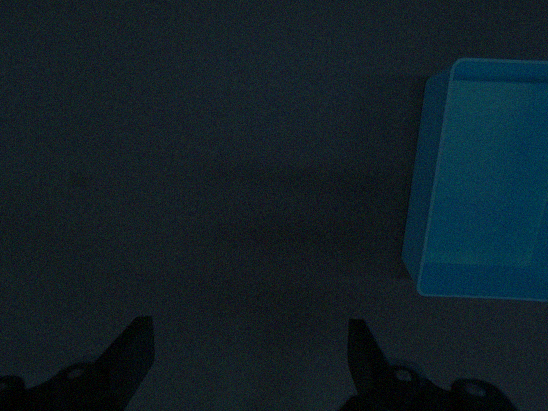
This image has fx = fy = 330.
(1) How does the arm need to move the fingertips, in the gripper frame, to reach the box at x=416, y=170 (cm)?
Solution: right by 23 centimetres, up by 7 centimetres, forward by 36 centimetres
